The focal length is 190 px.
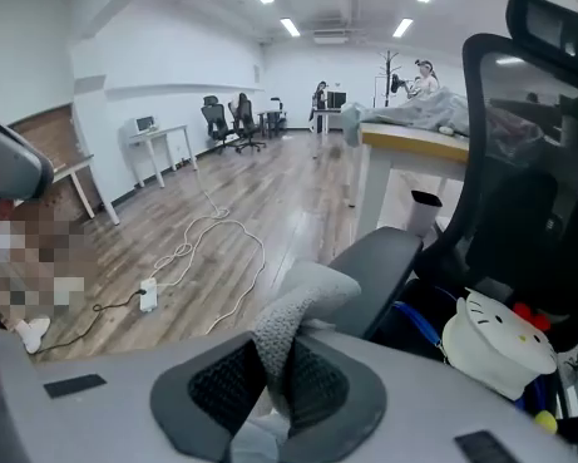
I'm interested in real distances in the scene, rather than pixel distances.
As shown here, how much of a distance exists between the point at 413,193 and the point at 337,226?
2.024ft

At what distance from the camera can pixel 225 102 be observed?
149.15 inches

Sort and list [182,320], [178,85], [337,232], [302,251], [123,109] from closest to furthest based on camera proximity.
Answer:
[182,320]
[302,251]
[337,232]
[123,109]
[178,85]

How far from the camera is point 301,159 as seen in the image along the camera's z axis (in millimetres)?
2903

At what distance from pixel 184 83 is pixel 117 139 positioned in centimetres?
165.2

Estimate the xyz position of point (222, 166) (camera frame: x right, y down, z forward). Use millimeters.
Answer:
(-1063, -1055, 2829)

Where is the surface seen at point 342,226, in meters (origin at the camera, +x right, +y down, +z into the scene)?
(0.404, -0.037, 1.391)

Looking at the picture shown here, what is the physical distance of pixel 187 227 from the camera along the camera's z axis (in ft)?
4.745

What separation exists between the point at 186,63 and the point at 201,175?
2.197m

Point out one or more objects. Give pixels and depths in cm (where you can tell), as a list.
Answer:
- grey armrest (378, 260): 23.1 cm
- cloth (295, 328)

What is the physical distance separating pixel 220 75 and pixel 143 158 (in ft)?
8.562

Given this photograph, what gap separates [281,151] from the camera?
346.6 centimetres

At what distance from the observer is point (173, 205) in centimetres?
179.7

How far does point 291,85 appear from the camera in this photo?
4.659m

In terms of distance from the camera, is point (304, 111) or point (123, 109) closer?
point (123, 109)

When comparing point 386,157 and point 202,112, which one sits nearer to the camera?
point 386,157

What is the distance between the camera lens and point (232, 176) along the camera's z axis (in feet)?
7.883

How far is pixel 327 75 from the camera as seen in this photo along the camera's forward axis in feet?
14.005
